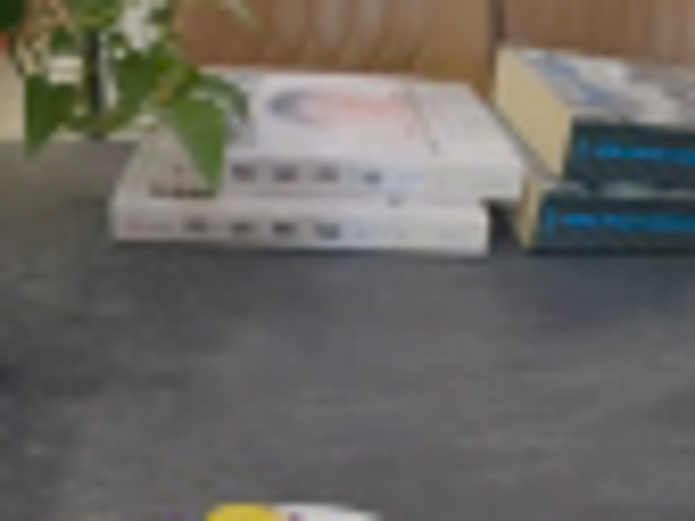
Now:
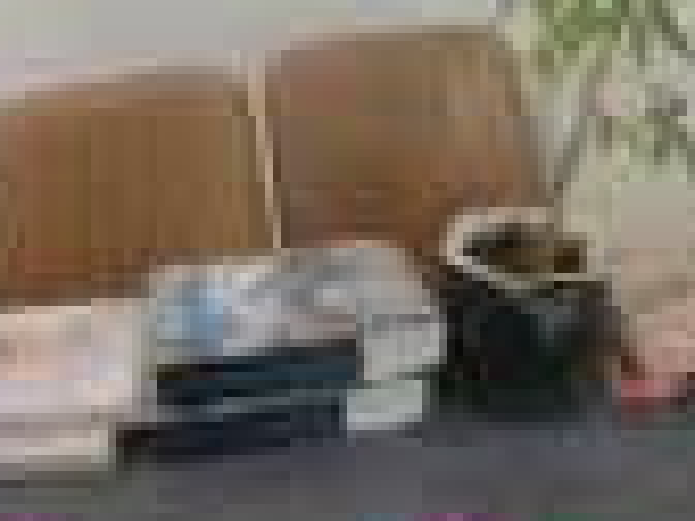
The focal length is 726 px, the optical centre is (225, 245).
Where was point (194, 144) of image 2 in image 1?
out of view
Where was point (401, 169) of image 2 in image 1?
hidden
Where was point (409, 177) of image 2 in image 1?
hidden
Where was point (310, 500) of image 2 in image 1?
out of view
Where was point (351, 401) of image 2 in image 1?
out of view
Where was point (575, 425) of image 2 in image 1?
out of view
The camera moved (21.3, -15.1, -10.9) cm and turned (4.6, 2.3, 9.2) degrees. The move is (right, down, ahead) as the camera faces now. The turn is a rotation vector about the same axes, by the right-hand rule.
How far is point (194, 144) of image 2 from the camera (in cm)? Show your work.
Same point in image 1: out of view, so can't triangulate
Estimated depth ~ 96.7 cm
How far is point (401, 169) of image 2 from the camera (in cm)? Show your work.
Same point in image 1: hidden, so can't triangulate
Estimated depth ~ 108.0 cm
